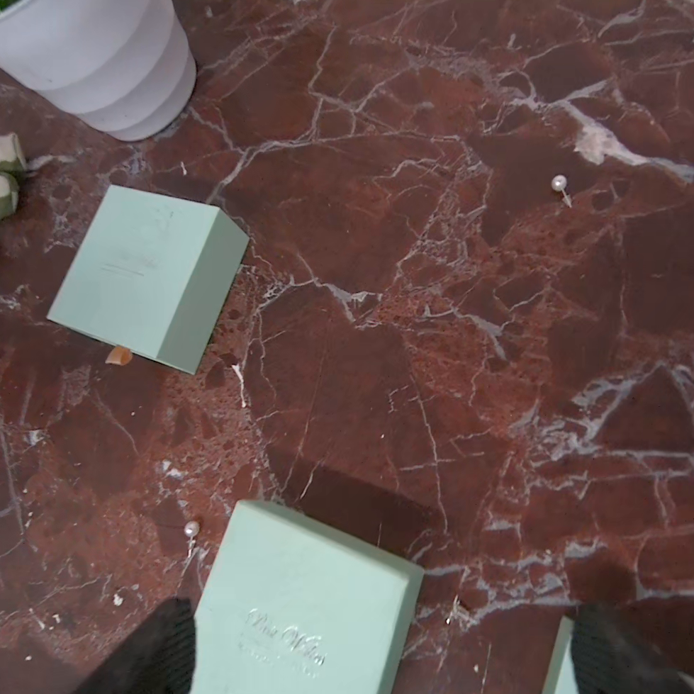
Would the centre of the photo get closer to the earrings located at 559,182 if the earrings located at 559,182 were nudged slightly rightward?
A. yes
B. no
B.

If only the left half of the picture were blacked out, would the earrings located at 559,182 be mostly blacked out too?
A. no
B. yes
A.

